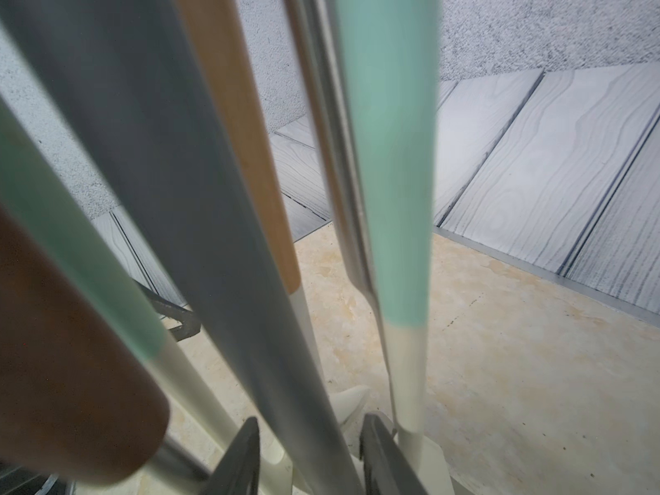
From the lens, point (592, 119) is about 14.0 in away.
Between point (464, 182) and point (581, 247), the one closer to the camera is point (581, 247).
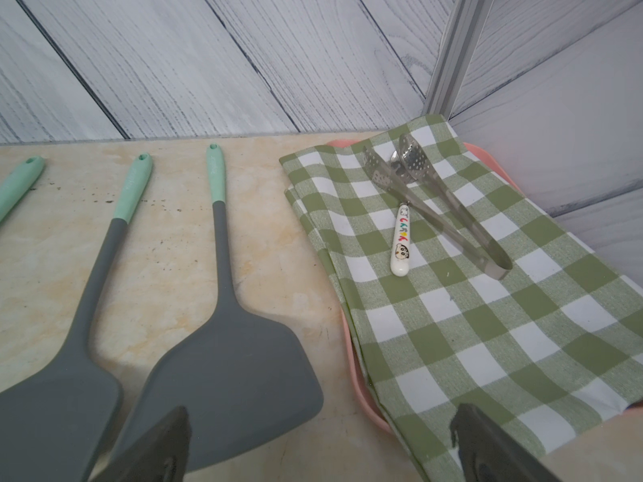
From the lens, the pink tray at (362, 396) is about 6.1 in away.
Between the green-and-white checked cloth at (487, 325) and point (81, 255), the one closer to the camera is the green-and-white checked cloth at (487, 325).
